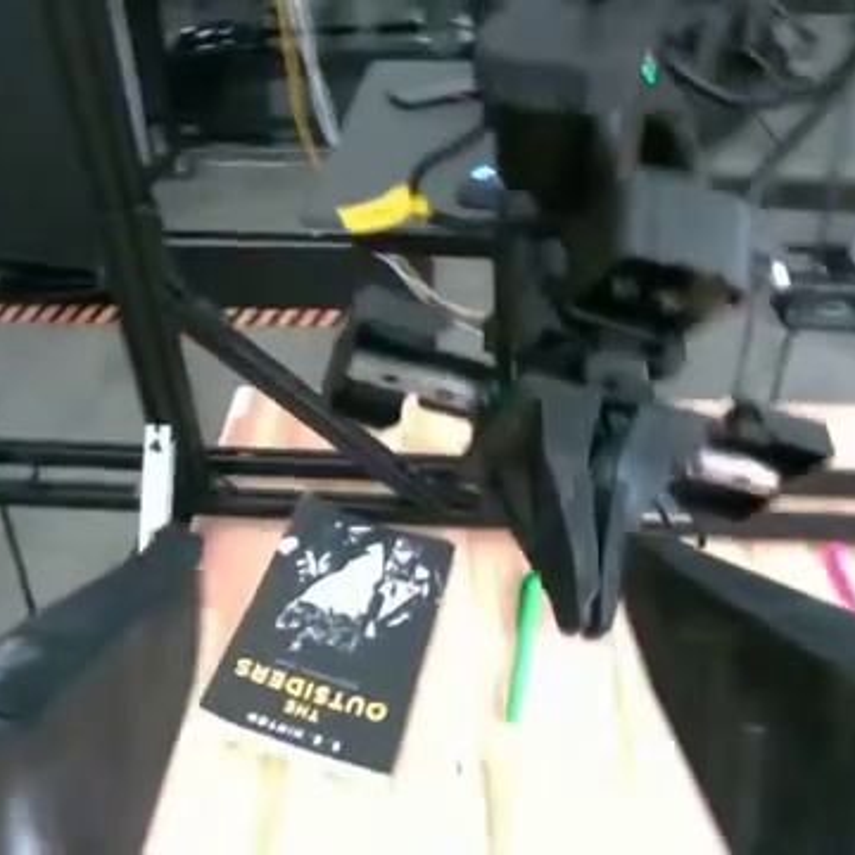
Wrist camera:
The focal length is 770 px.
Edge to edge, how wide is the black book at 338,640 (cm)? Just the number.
13.6
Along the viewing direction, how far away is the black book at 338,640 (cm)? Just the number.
57.7
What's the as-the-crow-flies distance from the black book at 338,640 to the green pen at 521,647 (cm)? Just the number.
13.8
